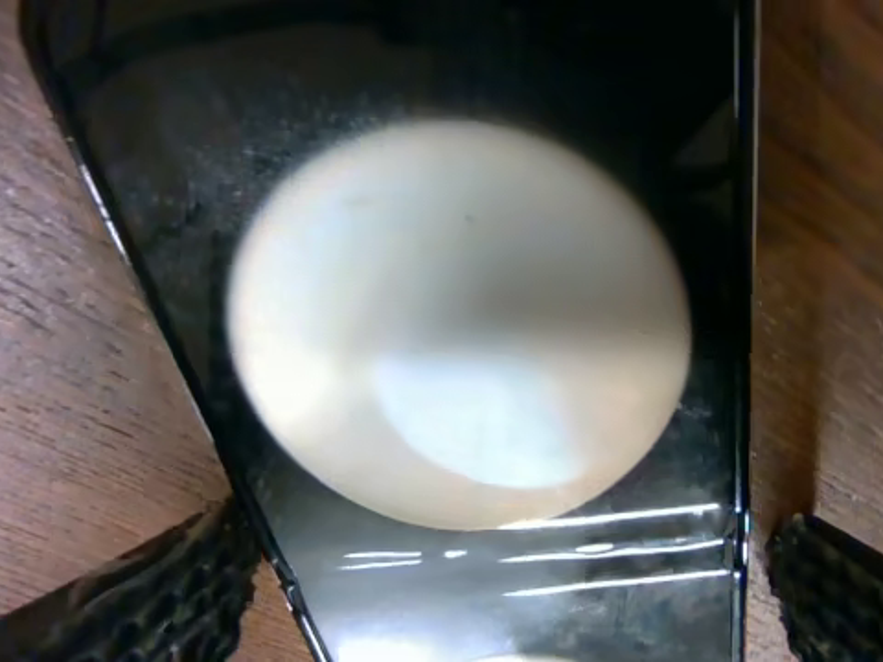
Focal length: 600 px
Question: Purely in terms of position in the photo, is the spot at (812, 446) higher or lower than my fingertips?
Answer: higher

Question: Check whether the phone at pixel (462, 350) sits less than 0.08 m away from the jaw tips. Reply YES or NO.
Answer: YES

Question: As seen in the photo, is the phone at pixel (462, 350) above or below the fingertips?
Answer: above

